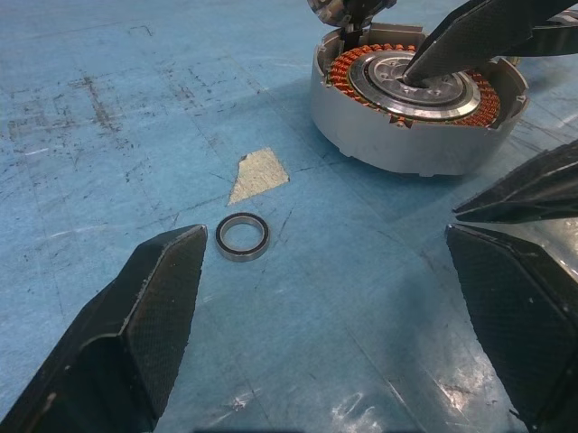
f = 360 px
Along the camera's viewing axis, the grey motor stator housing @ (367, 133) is 139 millimeters out.
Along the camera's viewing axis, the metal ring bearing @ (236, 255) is 124 millimeters out.
